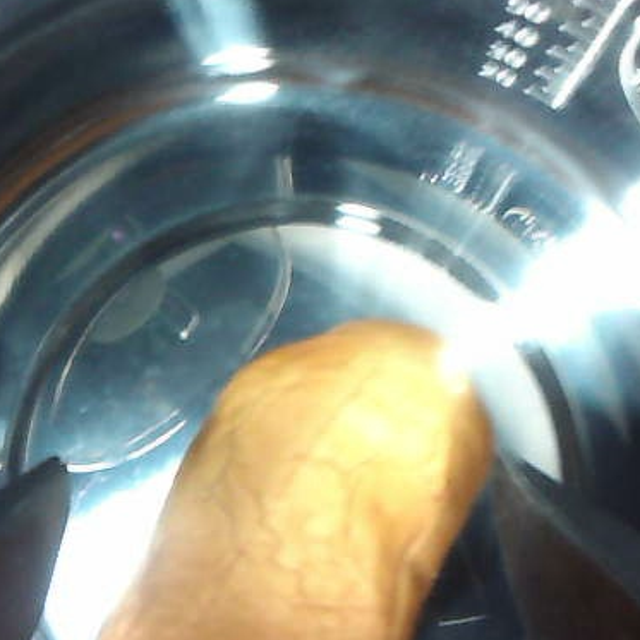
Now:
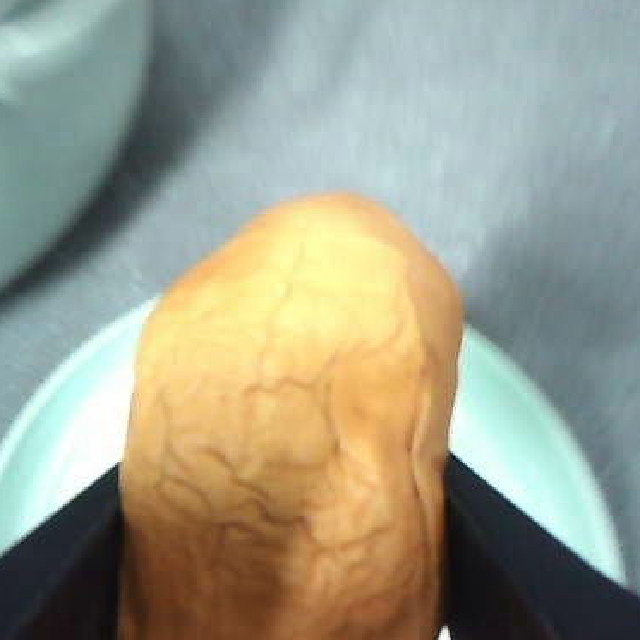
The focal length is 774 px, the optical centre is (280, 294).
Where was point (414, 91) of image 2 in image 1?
out of view
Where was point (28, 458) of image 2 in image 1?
out of view
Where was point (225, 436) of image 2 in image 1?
moved
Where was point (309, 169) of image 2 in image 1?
out of view
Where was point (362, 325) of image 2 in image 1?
moved
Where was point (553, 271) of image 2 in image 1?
out of view
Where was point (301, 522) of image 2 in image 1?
moved
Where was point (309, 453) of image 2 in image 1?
moved
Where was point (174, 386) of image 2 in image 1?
moved
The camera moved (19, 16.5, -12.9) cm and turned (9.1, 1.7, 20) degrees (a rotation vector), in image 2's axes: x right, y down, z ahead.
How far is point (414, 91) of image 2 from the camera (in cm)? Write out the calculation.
Same point in image 1: out of view, so can't triangulate
Estimated depth ≈ 30.6 cm
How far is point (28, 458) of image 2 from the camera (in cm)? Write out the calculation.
Same point in image 1: out of view, so can't triangulate
Estimated depth ≈ 26.2 cm
